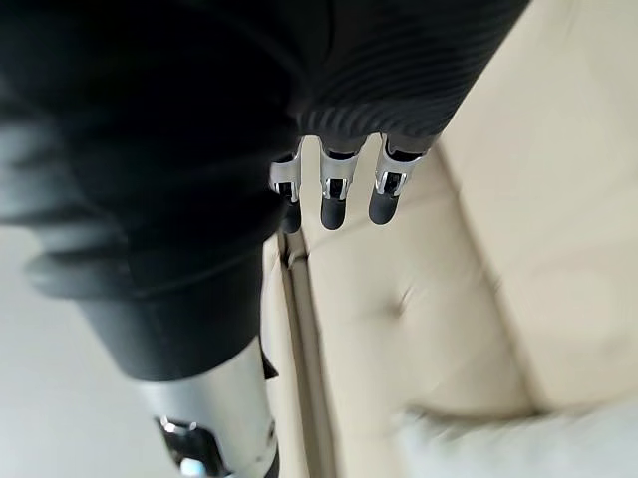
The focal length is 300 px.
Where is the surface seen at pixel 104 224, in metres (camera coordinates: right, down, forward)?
(-0.034, -0.004, 0.049)

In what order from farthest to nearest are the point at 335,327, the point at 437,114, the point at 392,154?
the point at 335,327
the point at 392,154
the point at 437,114

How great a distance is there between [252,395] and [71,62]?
2.71 inches

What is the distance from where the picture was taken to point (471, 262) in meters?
0.584

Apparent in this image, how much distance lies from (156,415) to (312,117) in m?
0.082

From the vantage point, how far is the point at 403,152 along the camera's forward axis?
0.130 m

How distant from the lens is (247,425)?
0.233 ft

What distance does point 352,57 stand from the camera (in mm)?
64

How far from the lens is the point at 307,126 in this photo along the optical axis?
0.278ft

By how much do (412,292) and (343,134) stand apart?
22.64 inches

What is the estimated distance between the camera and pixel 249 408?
7.0cm

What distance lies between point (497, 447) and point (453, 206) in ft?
1.387

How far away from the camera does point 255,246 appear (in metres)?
0.063

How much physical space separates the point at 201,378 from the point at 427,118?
9.4cm

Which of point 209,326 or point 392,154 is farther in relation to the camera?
point 392,154

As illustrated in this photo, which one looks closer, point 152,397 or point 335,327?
point 152,397

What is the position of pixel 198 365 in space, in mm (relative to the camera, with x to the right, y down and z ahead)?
(-23, 23, 61)

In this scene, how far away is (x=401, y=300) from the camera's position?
62.6 cm

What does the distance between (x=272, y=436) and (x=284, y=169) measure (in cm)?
10.9

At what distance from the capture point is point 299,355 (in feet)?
2.501

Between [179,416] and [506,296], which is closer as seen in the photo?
[179,416]

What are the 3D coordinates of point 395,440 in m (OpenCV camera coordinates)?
(0.150, 0.343, 0.546)

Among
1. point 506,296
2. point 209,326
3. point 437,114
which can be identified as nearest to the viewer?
point 209,326
